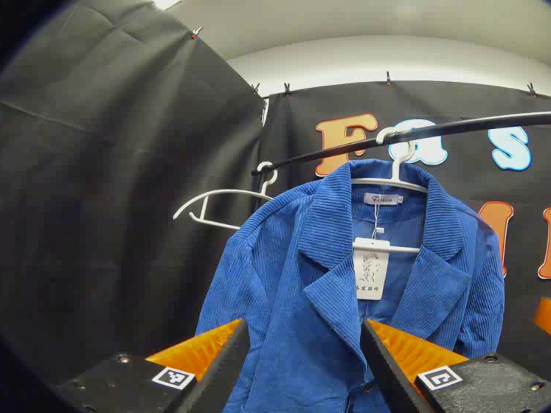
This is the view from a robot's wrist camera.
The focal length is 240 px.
Is the point at (339, 292) more distant from the camera than 50 cm? True or false?
False.

I want to know how far the point at (262, 301) is from the black rail located at (465, 125). Give it in cm. A rough figure will do. Just the number.
37

Distance of the point at (286, 180) from the lens? Give it in cm. A rough figure will do. Just the number.
103

How far are the point at (240, 162) and the point at (209, 99) from each other? Give it in cm. A rough figure will do. Just the number.
37

Nearer to camera: the point at (240, 162), or the black rail located at (465, 125)?
black rail located at (465, 125)

Guess how far the point at (245, 89) is from the lens. Give it in cm. A rough figure will do. Just the number.
111

Roughly how far is the point at (339, 292) from the point at (245, 89) in the actual scene? Give it in cm. A rough figure will do. Just the number.
121

